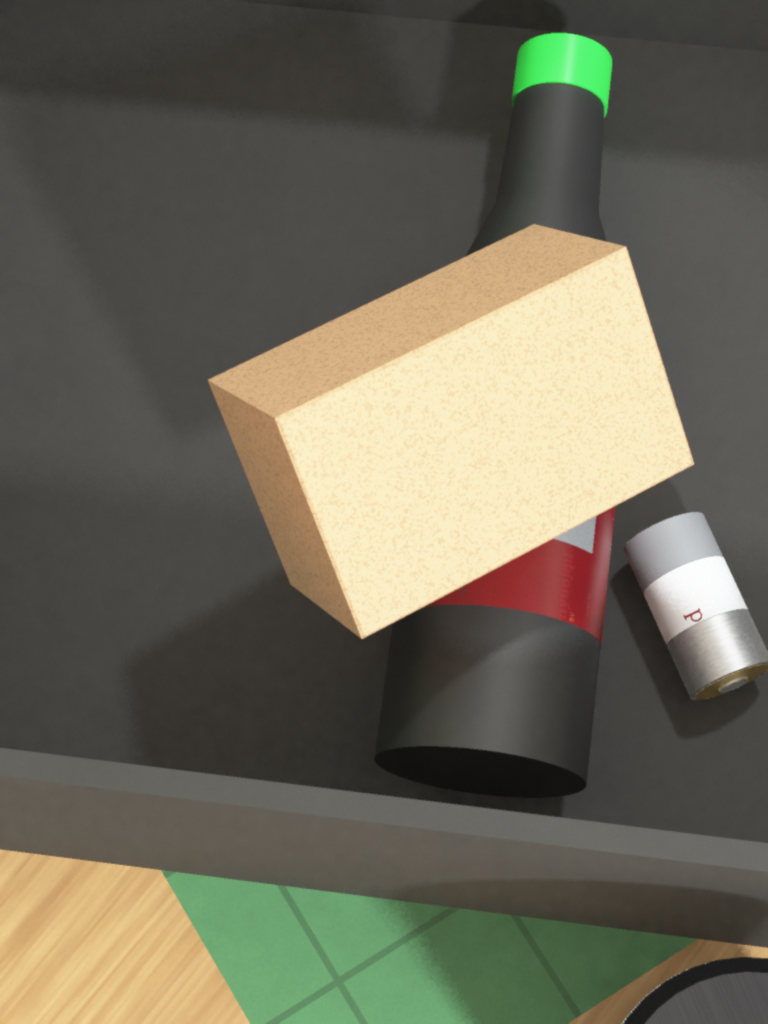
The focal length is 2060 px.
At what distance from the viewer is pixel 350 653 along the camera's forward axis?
623mm

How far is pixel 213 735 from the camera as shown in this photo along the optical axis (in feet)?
2.023

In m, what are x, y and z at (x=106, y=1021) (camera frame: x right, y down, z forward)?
(-0.080, 0.146, 0.593)

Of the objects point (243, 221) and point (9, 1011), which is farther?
point (243, 221)

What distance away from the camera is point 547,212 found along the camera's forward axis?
614 mm

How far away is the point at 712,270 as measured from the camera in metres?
0.661

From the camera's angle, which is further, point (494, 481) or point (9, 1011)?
point (9, 1011)

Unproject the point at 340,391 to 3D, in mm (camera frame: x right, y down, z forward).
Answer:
(-11, -29, 499)

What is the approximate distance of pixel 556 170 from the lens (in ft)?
2.046

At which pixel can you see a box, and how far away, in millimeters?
[454,423], 513 millimeters

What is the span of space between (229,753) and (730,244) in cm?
22.8

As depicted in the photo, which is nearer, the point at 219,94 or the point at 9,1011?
the point at 9,1011

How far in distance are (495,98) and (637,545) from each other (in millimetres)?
169

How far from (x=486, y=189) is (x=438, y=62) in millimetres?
50

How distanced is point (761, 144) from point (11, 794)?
329mm

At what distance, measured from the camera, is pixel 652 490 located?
25.08 inches

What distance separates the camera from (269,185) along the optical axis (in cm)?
67.7

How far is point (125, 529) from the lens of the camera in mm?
639
